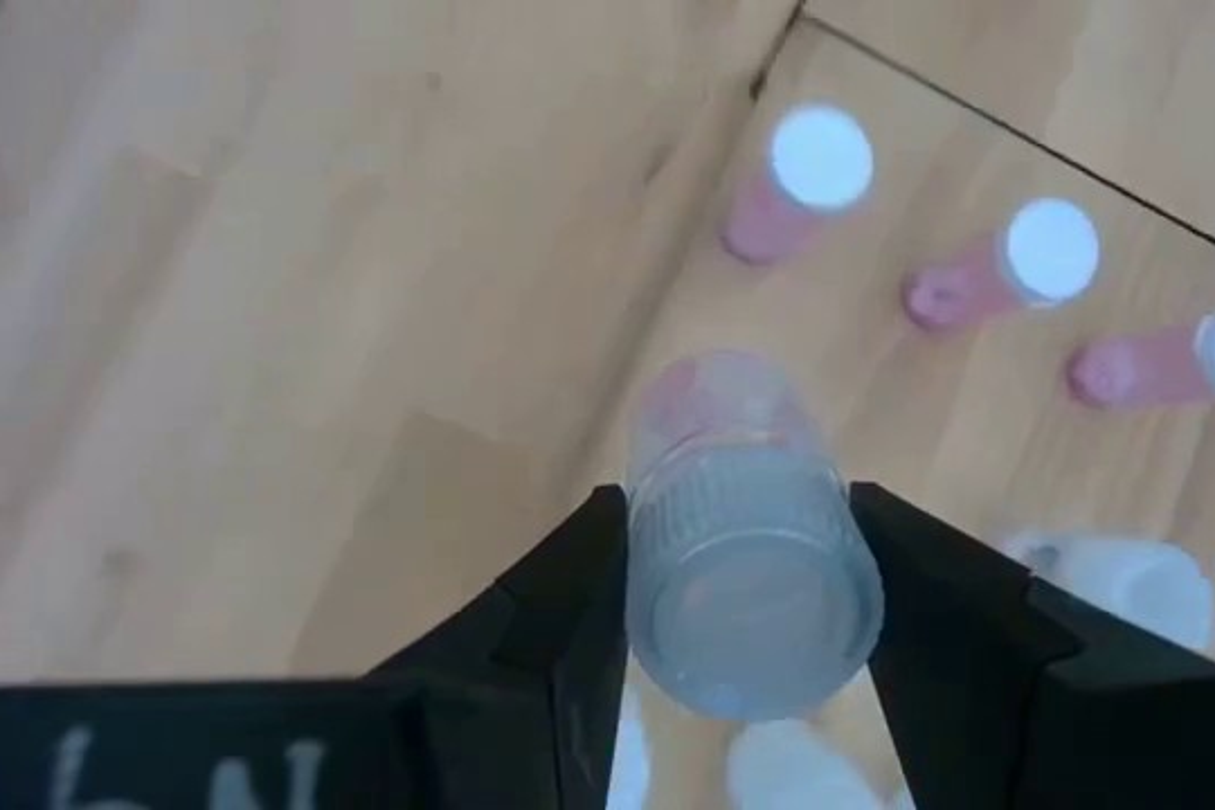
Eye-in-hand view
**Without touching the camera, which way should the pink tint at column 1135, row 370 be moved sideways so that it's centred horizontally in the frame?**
left

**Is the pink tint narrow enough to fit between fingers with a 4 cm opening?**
yep

